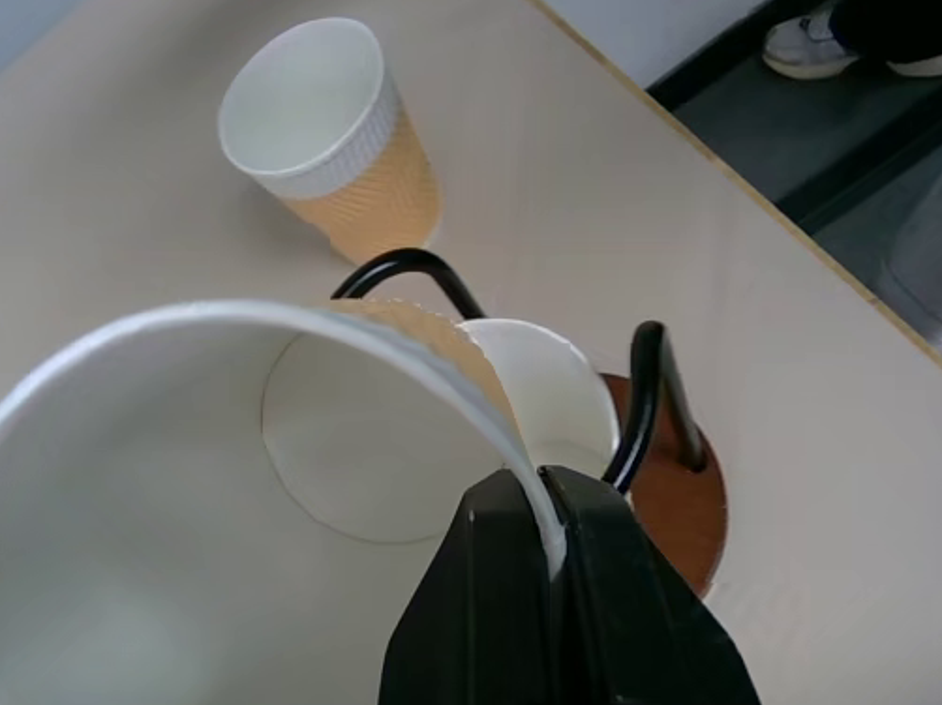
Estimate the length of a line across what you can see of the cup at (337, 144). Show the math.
Real span ≈ 6.0 cm
Opposite edges: (254, 179), (406, 116)
Span in pixels = √((406 − 254)² + (179 − 116)²) = 165 px
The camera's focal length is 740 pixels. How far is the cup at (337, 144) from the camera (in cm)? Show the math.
Distance = focal length × real span / span in pixels = 740 × 6.0 / 165 = 26.9 cm
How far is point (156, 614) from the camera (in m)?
0.11
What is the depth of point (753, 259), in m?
0.27
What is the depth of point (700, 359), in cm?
26.6
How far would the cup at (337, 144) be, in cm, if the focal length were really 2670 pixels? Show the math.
Distance = focal length × real span / span in pixels = 2670 × 6.0 / 165 = 97.1 cm
